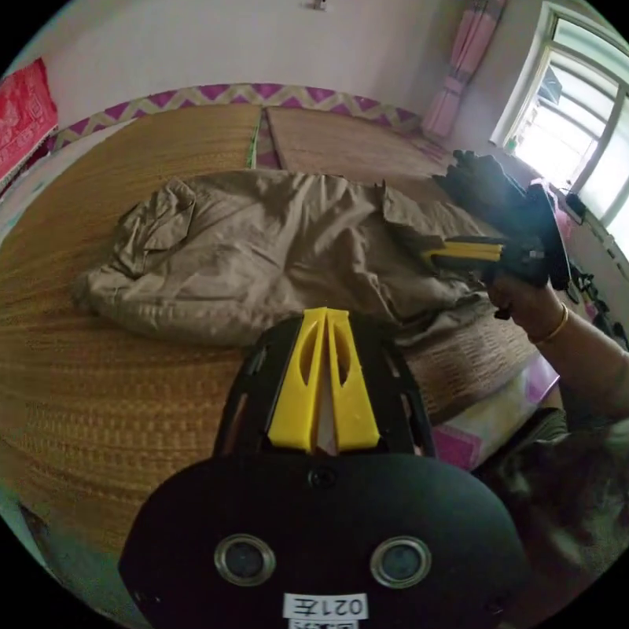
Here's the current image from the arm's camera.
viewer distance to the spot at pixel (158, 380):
22.6 cm.
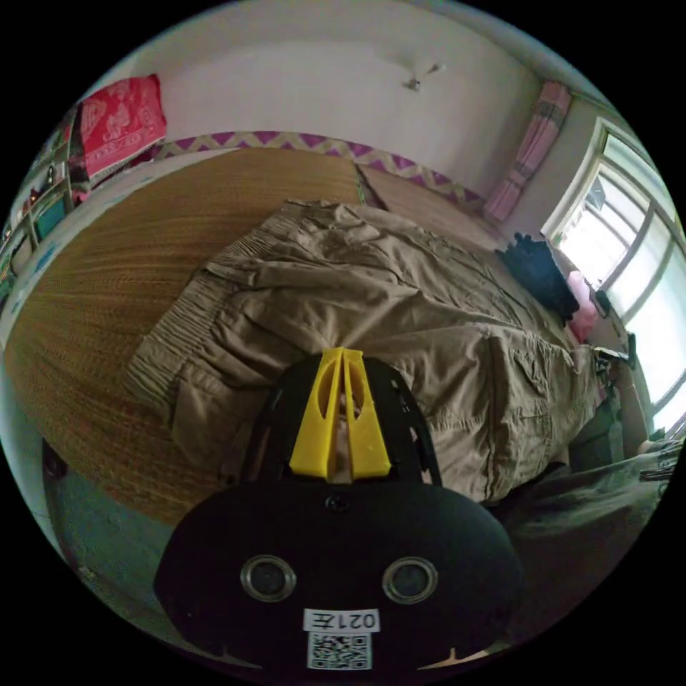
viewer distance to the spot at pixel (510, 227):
146.0 cm.
